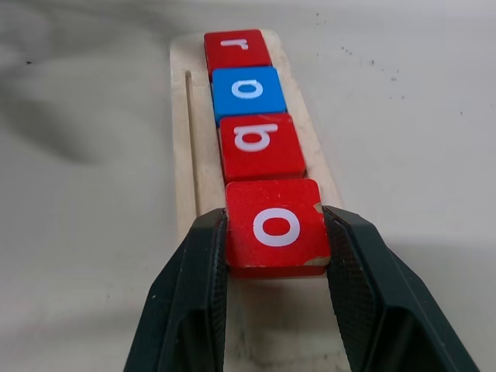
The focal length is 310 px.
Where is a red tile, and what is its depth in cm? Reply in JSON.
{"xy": [276, 232], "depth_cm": 9.1}
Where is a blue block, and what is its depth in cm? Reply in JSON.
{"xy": [249, 91], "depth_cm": 13.3}
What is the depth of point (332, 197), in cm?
11.8
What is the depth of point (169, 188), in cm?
12.4
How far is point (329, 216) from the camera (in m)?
0.092
